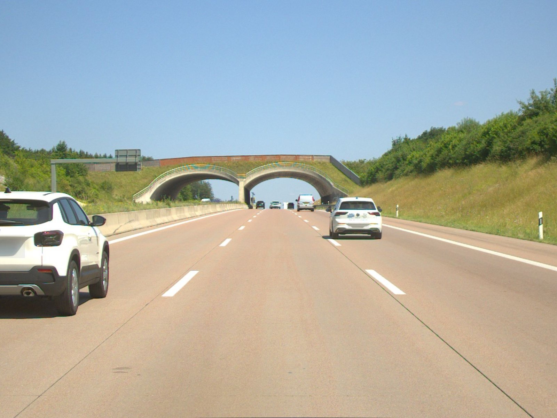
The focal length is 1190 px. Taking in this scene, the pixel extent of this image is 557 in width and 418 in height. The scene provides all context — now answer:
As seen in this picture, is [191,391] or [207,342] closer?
[191,391]

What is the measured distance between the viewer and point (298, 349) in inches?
463

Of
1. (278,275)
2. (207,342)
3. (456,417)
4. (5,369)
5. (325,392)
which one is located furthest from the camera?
(278,275)

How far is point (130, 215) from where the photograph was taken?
161 feet

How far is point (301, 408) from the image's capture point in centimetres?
855

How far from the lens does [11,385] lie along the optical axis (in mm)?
9517

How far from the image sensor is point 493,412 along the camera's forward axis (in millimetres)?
8362

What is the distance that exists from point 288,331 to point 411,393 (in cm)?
414

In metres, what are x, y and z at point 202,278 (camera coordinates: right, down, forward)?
(-1.36, 1.24, 21.36)

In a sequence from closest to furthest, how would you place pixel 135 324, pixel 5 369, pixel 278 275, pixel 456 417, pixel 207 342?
1. pixel 456 417
2. pixel 5 369
3. pixel 207 342
4. pixel 135 324
5. pixel 278 275

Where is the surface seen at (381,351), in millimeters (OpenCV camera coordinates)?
(1000, 1377, 11607)

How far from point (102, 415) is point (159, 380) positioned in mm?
1542

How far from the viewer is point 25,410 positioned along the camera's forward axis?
850cm

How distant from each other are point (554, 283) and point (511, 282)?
0.73m

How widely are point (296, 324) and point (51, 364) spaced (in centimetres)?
399

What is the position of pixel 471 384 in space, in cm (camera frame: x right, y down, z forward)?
(157, 141, 969)

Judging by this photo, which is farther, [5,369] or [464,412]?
[5,369]

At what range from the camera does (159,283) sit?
20.3 metres

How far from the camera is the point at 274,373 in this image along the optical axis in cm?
1021

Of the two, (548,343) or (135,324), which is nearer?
(548,343)

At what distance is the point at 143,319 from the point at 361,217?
25.3 meters

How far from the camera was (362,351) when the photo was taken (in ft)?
38.2

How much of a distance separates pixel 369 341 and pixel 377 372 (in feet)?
7.22
